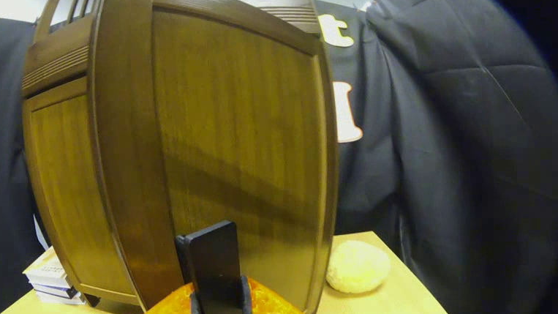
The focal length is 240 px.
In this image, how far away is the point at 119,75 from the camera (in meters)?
0.100

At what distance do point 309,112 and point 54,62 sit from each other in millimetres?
442

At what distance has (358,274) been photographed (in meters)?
0.481

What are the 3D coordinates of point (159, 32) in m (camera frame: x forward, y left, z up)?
(0.121, 0.071, 0.097)

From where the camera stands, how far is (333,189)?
320 millimetres

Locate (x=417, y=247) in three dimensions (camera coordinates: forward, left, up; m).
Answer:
(0.823, -0.624, -0.399)

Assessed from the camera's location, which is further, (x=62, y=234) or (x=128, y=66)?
(x=62, y=234)

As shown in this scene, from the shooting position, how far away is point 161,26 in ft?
0.396

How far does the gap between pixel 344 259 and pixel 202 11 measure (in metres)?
0.611

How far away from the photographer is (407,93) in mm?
908

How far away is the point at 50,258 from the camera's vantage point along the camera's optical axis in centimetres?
38.2

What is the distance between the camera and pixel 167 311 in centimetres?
7.8

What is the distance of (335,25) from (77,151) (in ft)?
4.316

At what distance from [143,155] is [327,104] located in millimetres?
243

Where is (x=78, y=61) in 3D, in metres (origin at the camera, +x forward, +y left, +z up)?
(0.250, 0.307, 0.197)

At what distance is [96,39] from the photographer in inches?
3.35

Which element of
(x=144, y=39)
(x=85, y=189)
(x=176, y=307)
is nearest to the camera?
(x=176, y=307)

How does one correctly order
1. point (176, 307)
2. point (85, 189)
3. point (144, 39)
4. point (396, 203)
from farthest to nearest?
point (396, 203), point (85, 189), point (144, 39), point (176, 307)

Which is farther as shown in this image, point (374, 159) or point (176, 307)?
point (374, 159)

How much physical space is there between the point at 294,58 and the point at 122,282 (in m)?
0.527

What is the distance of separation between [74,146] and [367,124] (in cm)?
109.8

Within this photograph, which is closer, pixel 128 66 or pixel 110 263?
pixel 128 66

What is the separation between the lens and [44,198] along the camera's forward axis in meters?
0.278
